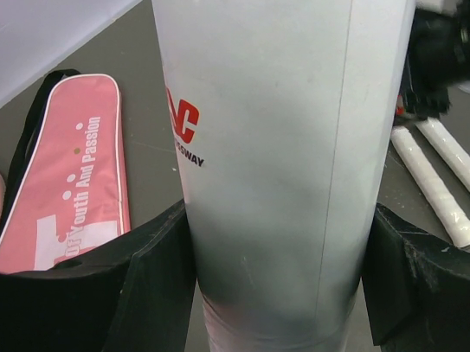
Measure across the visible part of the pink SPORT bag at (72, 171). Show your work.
Real size ≈ 15.6 cm
Edge pixels: (9, 171), (124, 171)
Apparent size = 124 − 9 = 115 px
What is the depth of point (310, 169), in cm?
7.8
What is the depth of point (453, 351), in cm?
6.6
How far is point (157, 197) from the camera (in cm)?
43.0
